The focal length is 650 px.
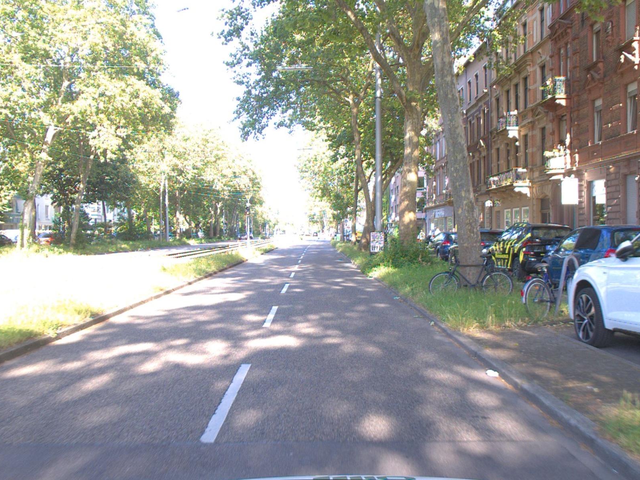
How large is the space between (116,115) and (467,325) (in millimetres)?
43586

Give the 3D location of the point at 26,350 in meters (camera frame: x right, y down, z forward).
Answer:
(-3.71, 1.33, 8.24)

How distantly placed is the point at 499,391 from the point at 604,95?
89.8 ft

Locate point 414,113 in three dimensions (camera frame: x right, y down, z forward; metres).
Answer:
(3.46, -4.43, 23.62)

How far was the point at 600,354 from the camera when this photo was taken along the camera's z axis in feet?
24.5

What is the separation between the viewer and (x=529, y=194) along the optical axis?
40.2 metres

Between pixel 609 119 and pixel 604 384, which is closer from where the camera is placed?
pixel 604 384

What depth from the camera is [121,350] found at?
28.0 feet

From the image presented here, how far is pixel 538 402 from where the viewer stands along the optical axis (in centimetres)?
599

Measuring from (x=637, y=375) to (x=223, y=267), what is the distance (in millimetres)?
21540

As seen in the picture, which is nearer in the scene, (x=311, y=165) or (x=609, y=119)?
(x=609, y=119)

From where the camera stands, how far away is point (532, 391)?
6.03 m

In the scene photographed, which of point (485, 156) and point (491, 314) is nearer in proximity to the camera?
point (491, 314)

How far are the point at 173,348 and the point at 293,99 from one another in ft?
98.5

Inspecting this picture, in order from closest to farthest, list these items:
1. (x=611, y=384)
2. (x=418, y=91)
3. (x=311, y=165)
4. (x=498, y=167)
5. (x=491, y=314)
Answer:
(x=611, y=384) < (x=491, y=314) < (x=418, y=91) < (x=498, y=167) < (x=311, y=165)

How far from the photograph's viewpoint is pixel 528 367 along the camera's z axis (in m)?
7.05

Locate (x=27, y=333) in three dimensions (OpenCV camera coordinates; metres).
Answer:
(-3.89, 1.19, 8.65)

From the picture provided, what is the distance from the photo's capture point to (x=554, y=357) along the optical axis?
293 inches

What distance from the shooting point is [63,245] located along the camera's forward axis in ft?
171

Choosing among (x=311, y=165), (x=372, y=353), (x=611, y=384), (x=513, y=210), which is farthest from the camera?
(x=311, y=165)

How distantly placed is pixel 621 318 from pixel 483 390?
2.13 m

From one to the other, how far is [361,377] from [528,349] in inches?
95.2

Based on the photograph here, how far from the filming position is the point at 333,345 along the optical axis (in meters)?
8.82
